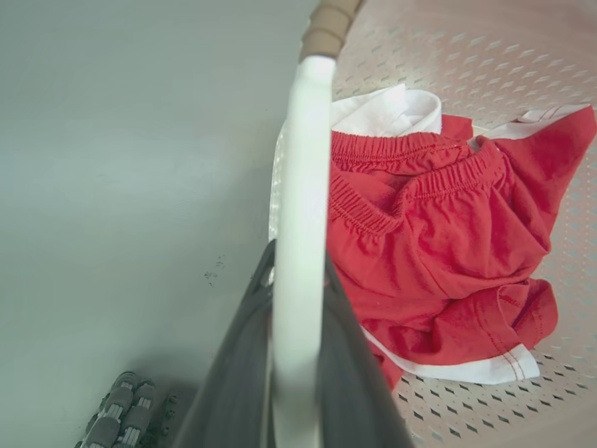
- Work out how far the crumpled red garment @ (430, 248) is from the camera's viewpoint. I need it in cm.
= 19.2
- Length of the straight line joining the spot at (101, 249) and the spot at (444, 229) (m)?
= 0.325
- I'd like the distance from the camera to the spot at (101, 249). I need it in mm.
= 312
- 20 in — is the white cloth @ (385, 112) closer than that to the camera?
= Yes.
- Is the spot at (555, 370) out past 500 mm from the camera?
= No.
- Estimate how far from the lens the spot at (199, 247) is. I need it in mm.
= 347
